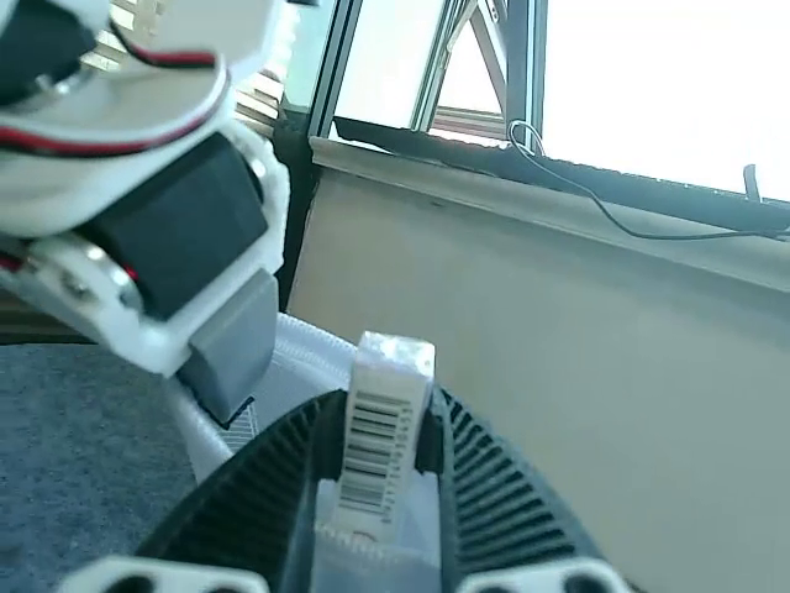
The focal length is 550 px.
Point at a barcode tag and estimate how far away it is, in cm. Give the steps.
Location: (377, 394)
Opposite edges: (345, 428), (415, 444)
Apparent size = √((415 - 345)² + (444 - 428)²) = 72 px
Actual size ≈ 1.6 cm
Distance from the camera = focal length × actual size / apparent size = 550 × 1.6 / 72 = 12.2 cm
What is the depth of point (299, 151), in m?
0.663
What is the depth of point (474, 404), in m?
0.516
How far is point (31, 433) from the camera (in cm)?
38.7
